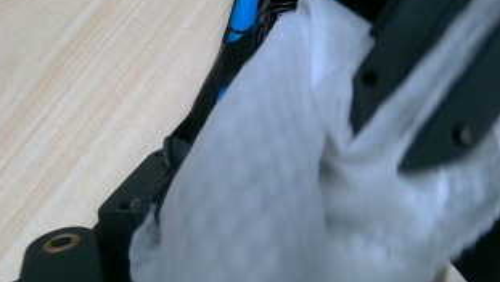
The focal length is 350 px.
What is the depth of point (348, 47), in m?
0.07
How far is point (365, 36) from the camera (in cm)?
6.7
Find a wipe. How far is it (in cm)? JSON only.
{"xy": [298, 244], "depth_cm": 5.4}
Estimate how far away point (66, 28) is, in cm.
14.2
